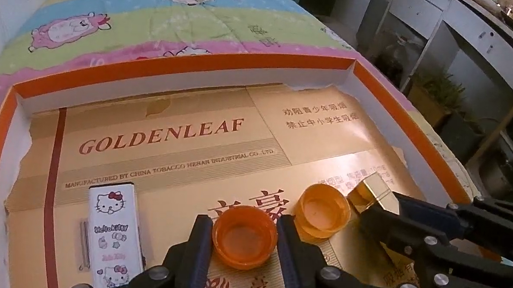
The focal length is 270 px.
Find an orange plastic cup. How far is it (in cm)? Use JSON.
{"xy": [245, 235], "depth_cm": 12.6}
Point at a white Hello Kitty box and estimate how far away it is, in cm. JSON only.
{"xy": [114, 225], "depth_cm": 10.7}
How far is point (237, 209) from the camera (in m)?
0.125
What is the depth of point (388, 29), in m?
1.181
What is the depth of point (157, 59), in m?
0.171
